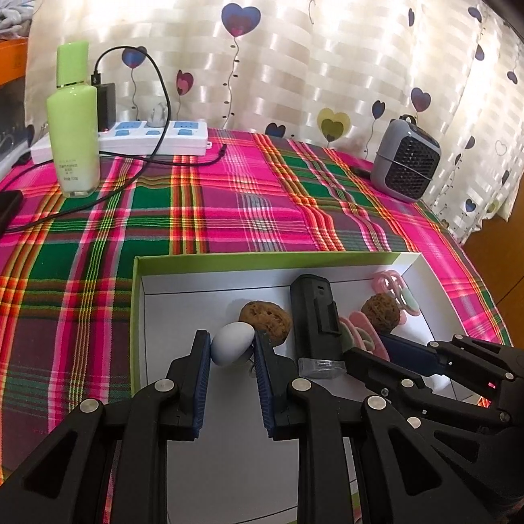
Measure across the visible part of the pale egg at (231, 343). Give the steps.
Actual size ≈ 1.7 cm
Edges: (218, 330), (242, 354)
Size in the image = √((242 − 218)² + (354 − 330)²) = 34 px
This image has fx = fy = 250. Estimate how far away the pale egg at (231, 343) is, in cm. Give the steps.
Depth = focal length × actual size / size in the image = 250 × 1.7 / 34 = 12.5 cm
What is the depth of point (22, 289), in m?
0.134
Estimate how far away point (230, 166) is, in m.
0.285
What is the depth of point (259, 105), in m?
0.369
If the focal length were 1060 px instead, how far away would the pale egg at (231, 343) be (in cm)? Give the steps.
Depth = focal length × actual size / size in the image = 1060 × 1.7 / 34 = 53.0 cm
